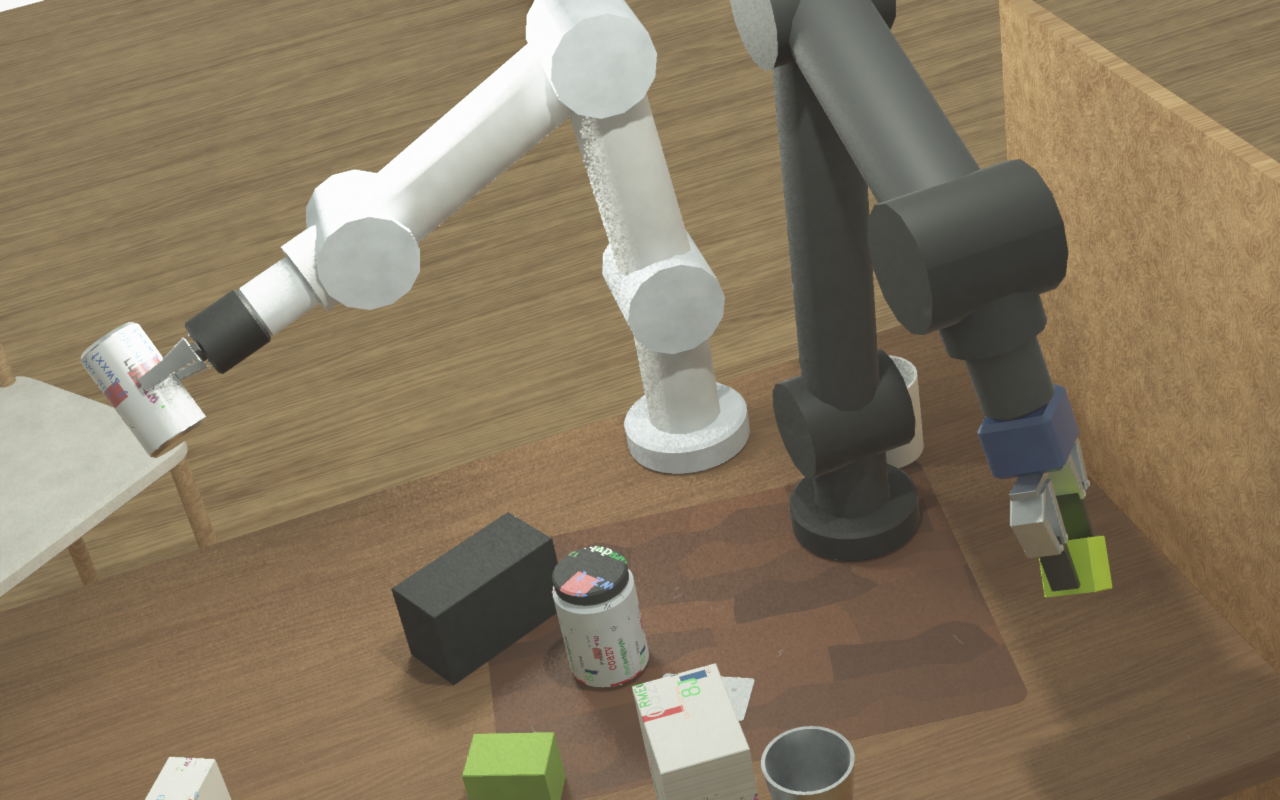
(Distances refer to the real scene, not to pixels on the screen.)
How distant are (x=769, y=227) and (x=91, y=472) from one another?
5.413 feet

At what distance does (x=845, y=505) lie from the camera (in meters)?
1.782

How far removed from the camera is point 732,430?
194.6 cm

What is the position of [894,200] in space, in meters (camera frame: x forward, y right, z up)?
(1.263, 0.174, 0.137)

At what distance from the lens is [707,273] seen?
6.021 ft

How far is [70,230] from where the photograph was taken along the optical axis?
4.285m

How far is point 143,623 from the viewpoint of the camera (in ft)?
6.193

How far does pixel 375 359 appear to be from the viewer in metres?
3.593

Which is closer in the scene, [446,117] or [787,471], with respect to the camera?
[446,117]

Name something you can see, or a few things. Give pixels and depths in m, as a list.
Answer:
- jar (599,617): 1.644 m
- box (478,597): 1.716 m

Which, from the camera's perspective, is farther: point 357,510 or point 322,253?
point 357,510

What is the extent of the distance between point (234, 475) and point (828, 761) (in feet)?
6.757

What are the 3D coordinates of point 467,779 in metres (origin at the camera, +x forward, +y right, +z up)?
(1.558, -0.146, -0.321)

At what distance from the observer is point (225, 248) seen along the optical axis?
4085 millimetres

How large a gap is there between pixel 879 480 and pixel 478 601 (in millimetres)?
402

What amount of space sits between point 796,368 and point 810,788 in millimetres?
678

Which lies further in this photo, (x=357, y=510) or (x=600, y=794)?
(x=357, y=510)

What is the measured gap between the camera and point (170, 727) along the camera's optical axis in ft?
5.739
